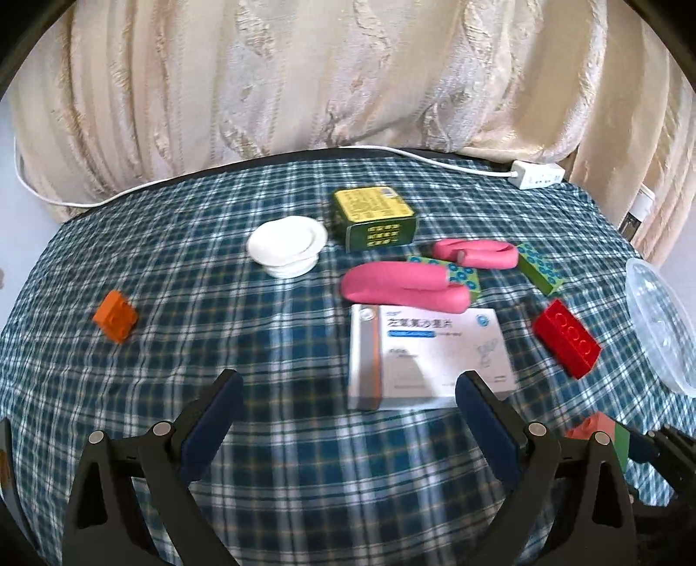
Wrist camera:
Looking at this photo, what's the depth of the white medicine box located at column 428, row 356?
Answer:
About 148 millimeters.
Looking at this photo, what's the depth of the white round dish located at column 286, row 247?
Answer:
About 212 millimeters.
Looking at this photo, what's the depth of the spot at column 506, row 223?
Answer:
About 286 millimeters.
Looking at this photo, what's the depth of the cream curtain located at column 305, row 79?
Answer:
About 301 millimeters.
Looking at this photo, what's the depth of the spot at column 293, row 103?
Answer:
About 331 millimeters.
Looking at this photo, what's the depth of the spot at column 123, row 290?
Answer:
About 204 millimeters.
